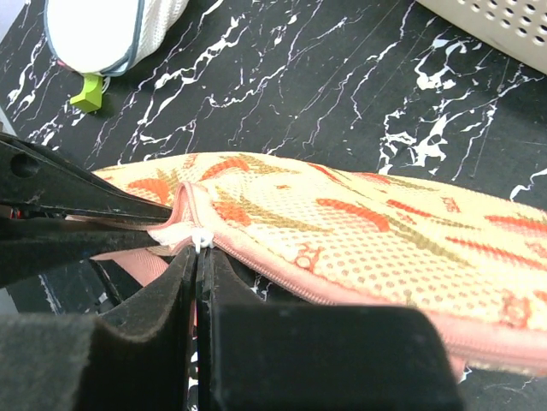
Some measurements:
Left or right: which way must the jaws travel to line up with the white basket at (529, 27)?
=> I'd say right.
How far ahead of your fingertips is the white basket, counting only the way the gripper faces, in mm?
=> 120 mm along the approach axis.
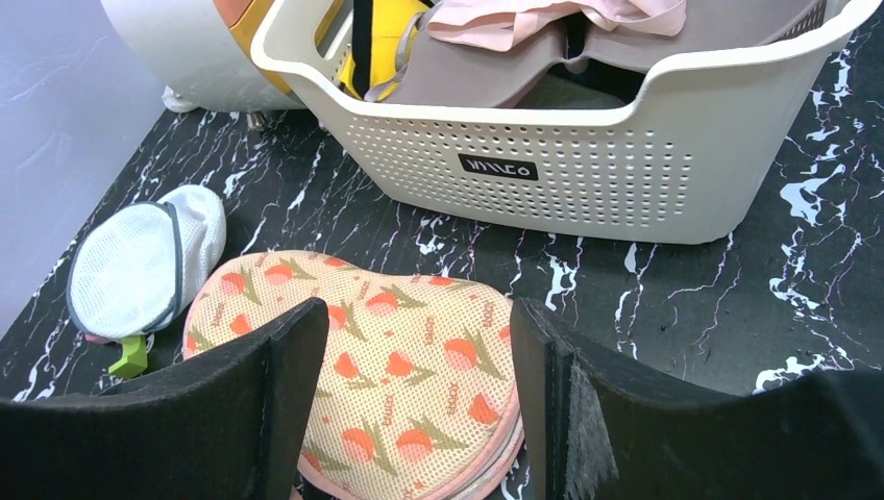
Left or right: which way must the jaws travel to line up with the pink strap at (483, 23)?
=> I'd say right.
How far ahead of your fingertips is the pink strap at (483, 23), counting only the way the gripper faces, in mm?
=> 256 mm along the approach axis.
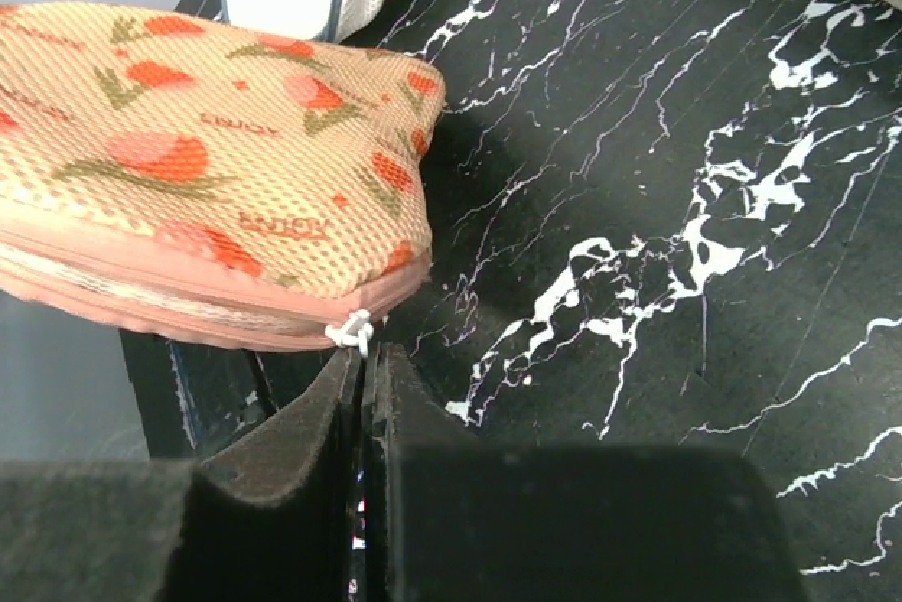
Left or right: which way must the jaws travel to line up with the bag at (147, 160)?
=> I'd say left.
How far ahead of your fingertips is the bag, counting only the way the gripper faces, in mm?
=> 45 mm along the approach axis.
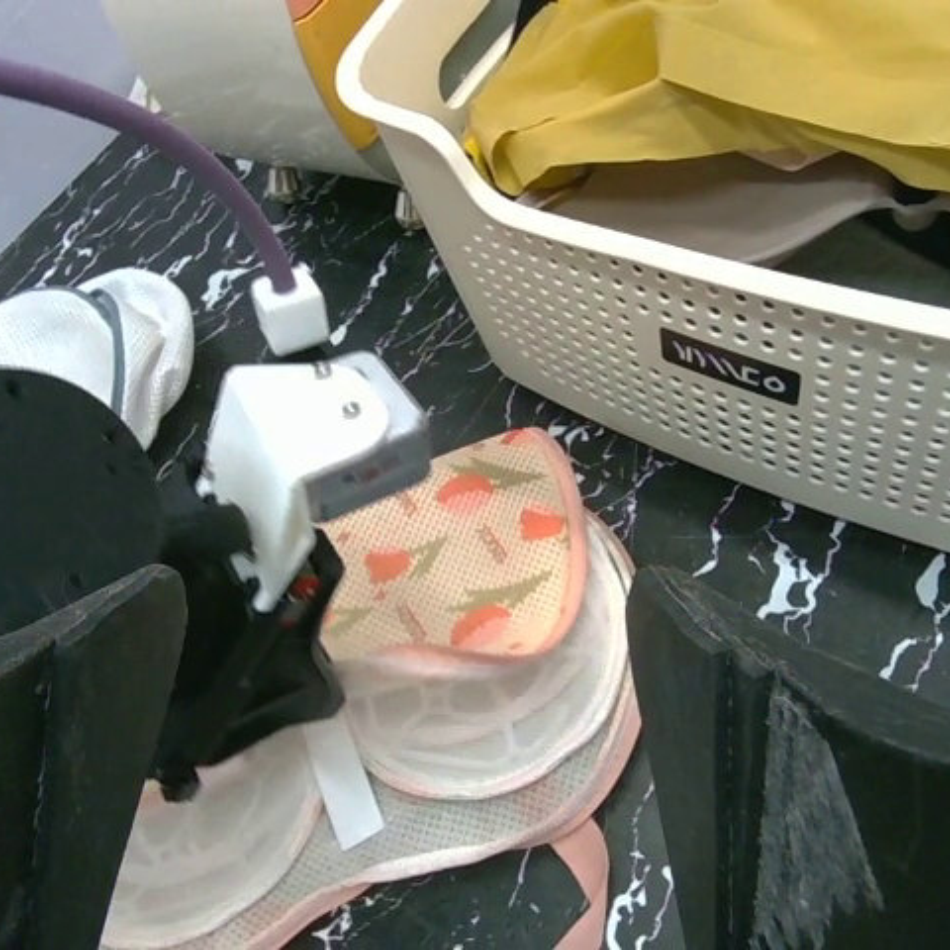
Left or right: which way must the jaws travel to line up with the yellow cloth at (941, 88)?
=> I'd say right.
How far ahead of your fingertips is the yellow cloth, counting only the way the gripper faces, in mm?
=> 185 mm along the approach axis.
